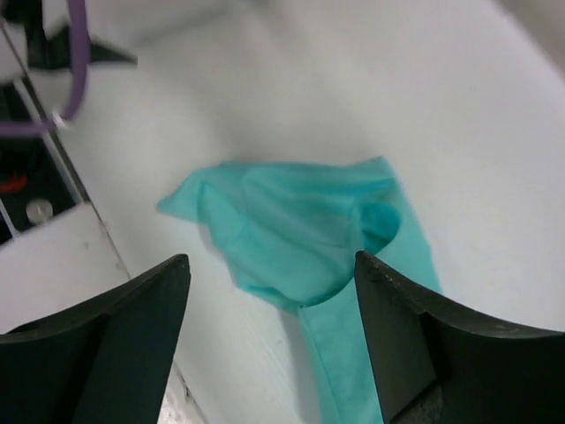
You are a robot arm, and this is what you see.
how far away is the spot at pixel column 158, row 302 from the camera in this shot
No need to be exact. -> 110 mm.
the spot at pixel column 72, row 237 or the spot at pixel column 385, row 249 nearer to camera -> The spot at pixel column 385, row 249.
Say which is nearer to the lens: the spot at pixel column 50, row 345 or the spot at pixel column 121, row 26. -> The spot at pixel column 50, row 345.
the depth at the spot at pixel column 519, row 288? No need to be exact. -> 463 mm.
Estimate the camera's range to the spot at pixel column 245, row 348. No need to be exact. -> 411 mm.
